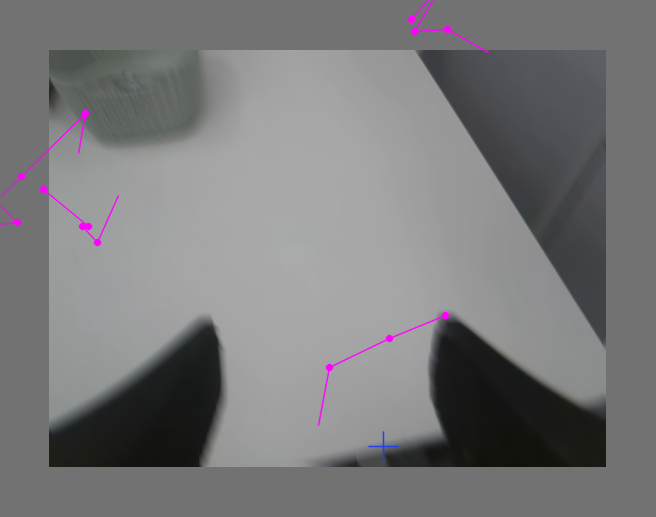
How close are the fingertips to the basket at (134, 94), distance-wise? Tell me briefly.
The separation between the fingertips and the basket at (134, 94) measures 430 mm.
